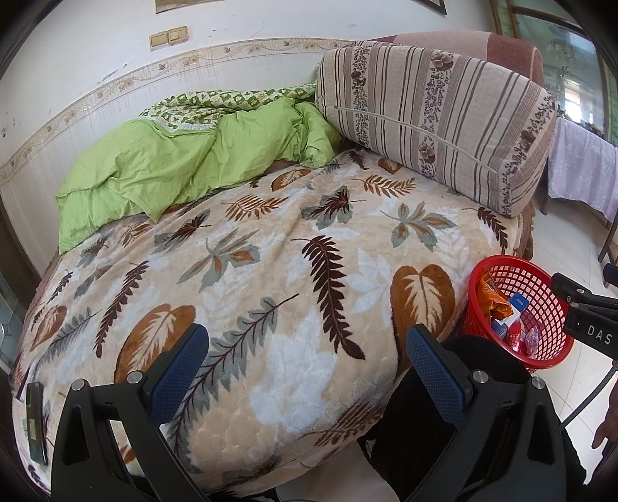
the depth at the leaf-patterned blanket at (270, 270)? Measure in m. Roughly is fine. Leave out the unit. 0.36
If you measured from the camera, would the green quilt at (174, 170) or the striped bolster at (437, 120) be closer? striped bolster
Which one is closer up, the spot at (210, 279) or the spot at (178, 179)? spot at (210, 279)
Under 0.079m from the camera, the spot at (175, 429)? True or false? False
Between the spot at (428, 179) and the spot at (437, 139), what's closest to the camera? spot at (437, 139)
